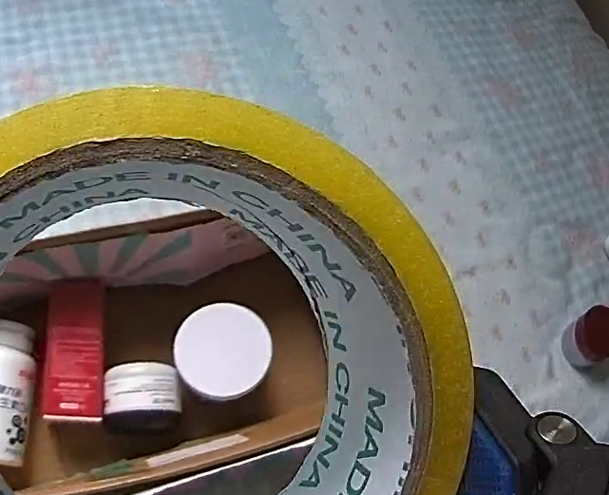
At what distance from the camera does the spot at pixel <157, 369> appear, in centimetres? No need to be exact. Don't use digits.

Forty centimetres

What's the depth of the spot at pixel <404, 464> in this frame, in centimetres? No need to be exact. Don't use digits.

Nine centimetres

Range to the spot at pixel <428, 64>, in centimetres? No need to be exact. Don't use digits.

Sixty-five centimetres

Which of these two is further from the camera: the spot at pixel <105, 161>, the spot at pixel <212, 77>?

The spot at pixel <212, 77>

